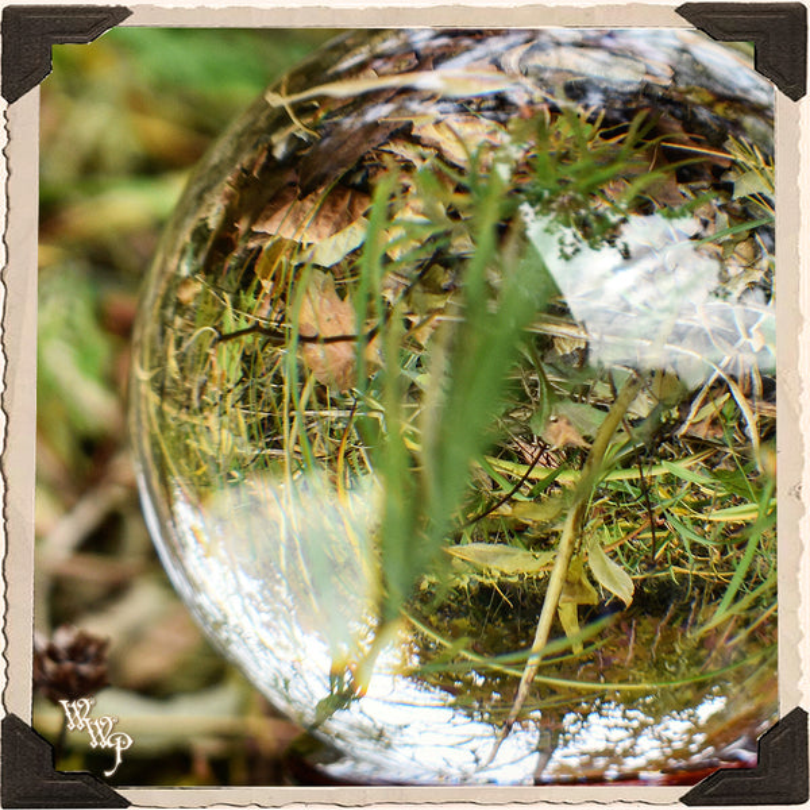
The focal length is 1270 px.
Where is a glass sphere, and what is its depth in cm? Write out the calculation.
Position in the image: (482, 407)
Opposite edges: (455, 34), (504, 779)
Apparent span = √((504 − 455)² + (779 − 34)²) = 747 px
True span ≈ 10.5 cm
Depth = focal length × true span / apparent span = 1270 × 10.5 / 747 = 17.9 cm
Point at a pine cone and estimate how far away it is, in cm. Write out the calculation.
Position in the image: (70, 664)
Opposite edges: (34, 679), (108, 645)
Apparent span = √((108 − 34)² + (679 − 645)²) = 81 px
True span ≈ 1.4 cm
Depth = focal length × true span / apparent span = 1270 × 1.4 / 81 = 22.0 cm
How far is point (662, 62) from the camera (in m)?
0.184
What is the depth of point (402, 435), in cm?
17.2
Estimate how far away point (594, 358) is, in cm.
17.1
